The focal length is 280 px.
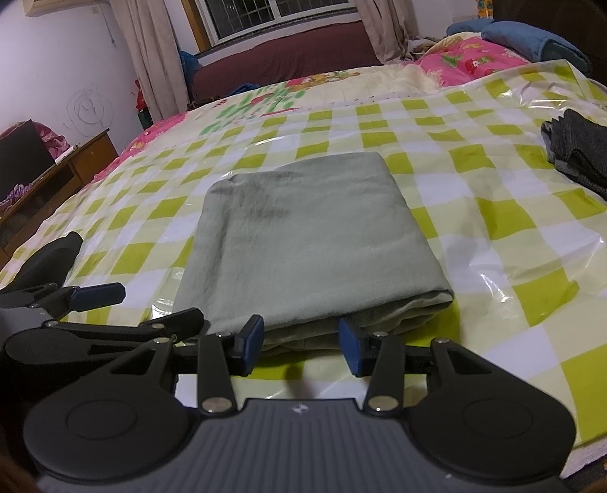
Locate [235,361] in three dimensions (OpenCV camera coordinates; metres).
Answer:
(-0.021, 0.035, 0.088)

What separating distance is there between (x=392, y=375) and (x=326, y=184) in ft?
0.785

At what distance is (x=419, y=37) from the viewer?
1528 mm

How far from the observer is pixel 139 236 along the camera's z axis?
36.2 cm

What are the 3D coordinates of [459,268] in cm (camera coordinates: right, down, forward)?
(12.7, 1.1, 19.6)

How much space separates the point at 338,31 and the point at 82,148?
1.909 metres

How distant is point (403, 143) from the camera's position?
1.219 feet

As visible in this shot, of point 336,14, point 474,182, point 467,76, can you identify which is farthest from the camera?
point 336,14

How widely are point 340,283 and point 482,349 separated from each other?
10.7 centimetres

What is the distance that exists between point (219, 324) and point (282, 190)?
15.9 centimetres

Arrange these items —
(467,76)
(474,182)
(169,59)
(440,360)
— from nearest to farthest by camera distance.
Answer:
(440,360)
(474,182)
(467,76)
(169,59)

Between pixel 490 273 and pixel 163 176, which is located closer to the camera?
pixel 490 273

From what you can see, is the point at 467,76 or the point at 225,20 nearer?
the point at 467,76

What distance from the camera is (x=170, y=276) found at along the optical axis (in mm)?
278

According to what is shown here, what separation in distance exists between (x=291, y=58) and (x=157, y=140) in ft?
4.686

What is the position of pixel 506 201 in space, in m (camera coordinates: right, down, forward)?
(0.216, -0.055, 0.231)

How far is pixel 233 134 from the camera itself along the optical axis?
626mm

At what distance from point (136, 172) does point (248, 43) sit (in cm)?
201.2

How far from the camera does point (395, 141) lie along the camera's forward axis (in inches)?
15.12

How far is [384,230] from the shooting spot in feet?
0.682

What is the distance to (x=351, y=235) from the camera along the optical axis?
0.217 m

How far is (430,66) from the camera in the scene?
664mm
